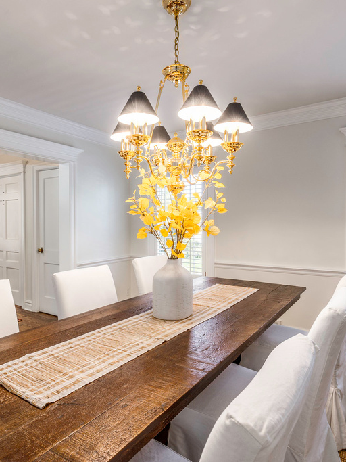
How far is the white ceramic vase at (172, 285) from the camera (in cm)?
163.1
